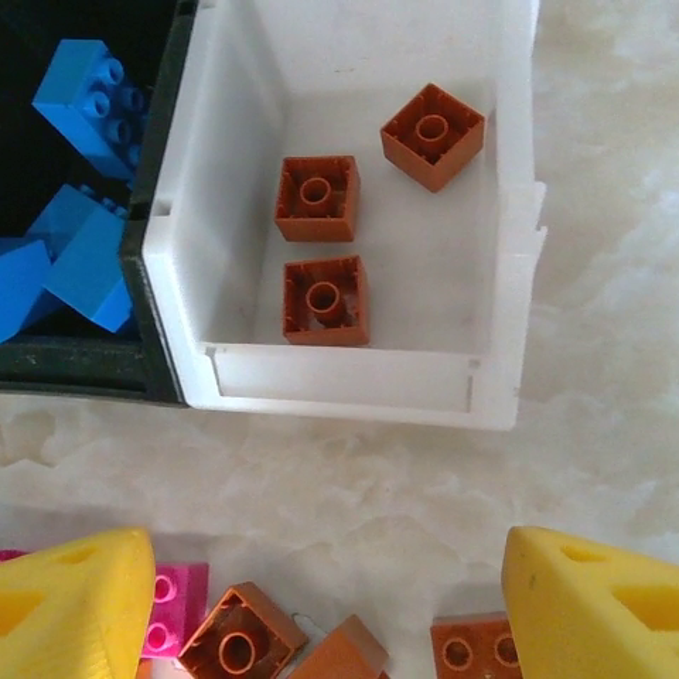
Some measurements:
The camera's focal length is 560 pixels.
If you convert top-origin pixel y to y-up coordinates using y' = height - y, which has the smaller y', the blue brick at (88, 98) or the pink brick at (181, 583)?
the pink brick

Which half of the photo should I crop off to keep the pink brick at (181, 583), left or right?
right

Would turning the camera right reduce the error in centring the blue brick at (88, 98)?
no

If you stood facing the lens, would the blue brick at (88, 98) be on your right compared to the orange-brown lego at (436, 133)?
yes

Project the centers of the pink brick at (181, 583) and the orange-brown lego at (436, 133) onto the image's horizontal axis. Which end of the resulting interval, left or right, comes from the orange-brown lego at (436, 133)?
right

